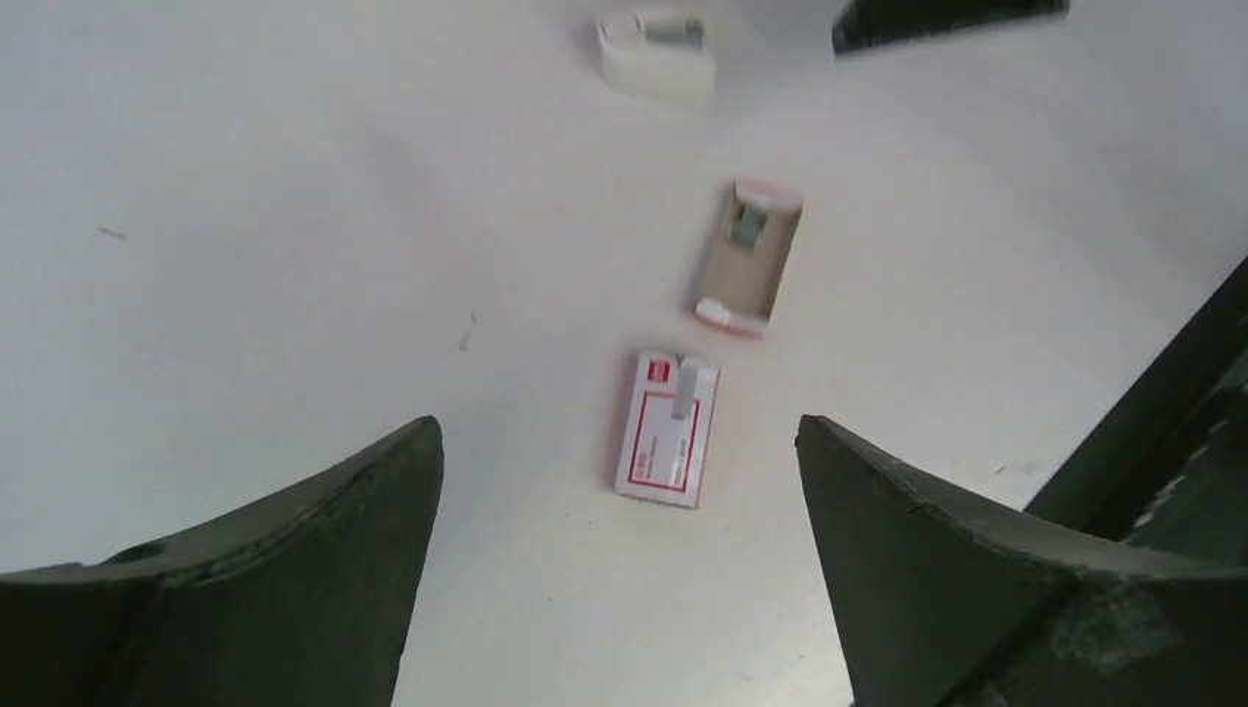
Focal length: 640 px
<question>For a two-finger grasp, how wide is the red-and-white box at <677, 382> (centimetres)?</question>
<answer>Approximately 3.7 centimetres</answer>
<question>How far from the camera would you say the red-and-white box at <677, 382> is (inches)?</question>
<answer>Approximately 11.5 inches</answer>
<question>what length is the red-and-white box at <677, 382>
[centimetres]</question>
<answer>Approximately 6.5 centimetres</answer>
